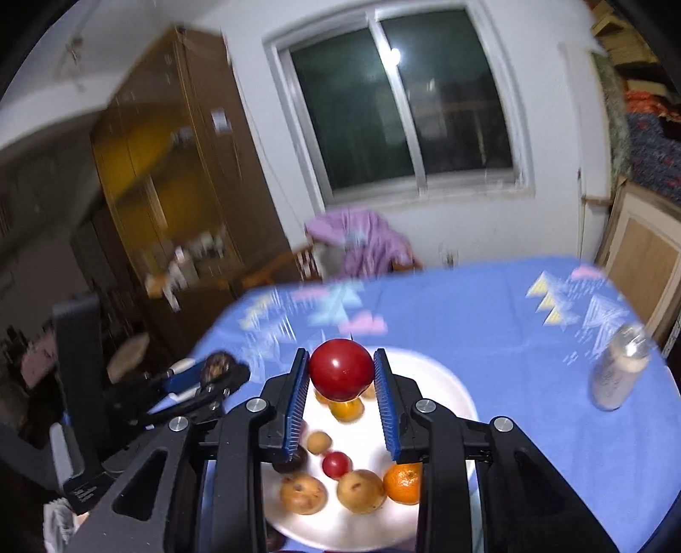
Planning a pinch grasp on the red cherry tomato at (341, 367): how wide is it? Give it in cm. 2.8cm.
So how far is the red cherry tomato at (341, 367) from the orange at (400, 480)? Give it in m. 0.154m.
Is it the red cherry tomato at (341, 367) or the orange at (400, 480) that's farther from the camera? The orange.
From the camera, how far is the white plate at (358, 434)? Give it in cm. 27.0cm.
